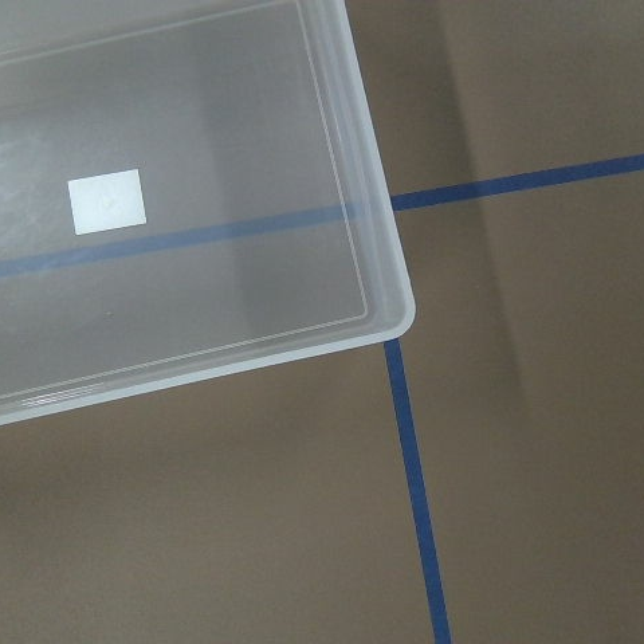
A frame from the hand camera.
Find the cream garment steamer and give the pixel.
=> This photo doesn't show any cream garment steamer.
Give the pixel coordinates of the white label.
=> (108, 200)
